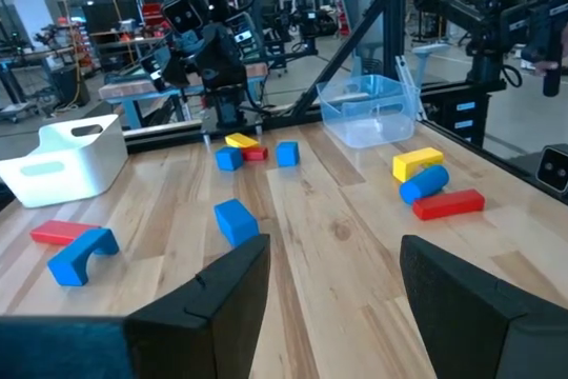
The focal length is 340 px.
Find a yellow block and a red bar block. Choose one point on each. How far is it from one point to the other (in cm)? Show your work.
Yellow block: pixel (428, 157), depth ≈ 46.0 cm
Red bar block: pixel (256, 153), depth ≈ 58.6 cm
Difference in the image plane ≈ 25.4 cm
Depth difference = 58.6 - 46.0 = 12.6 cm
Distance = √(difference in the image plane² + depth difference²) = √(25.4² + 12.6²) = 28.4 cm
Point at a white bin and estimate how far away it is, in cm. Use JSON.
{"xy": [68, 170], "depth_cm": 49.7}
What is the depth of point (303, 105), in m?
0.726
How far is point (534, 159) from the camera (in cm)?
48.0
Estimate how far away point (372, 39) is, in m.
0.716
